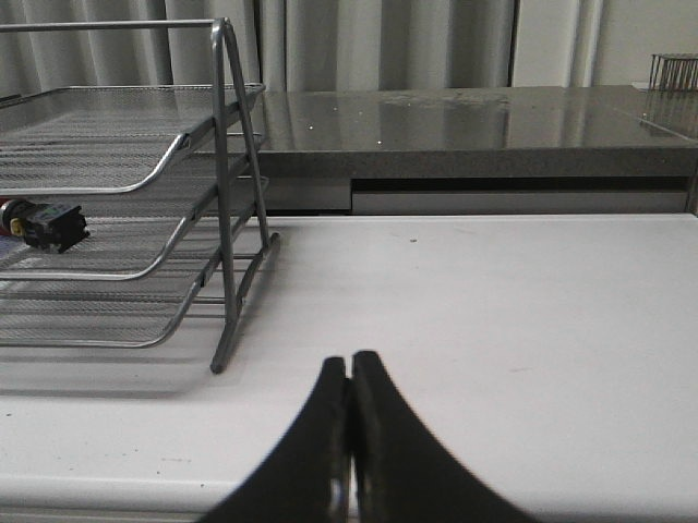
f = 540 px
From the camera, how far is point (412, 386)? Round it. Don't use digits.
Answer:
Forty-two centimetres.
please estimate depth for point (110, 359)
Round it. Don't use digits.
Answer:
Forty-six centimetres.
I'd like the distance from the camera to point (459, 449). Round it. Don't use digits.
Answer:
Thirty-six centimetres.
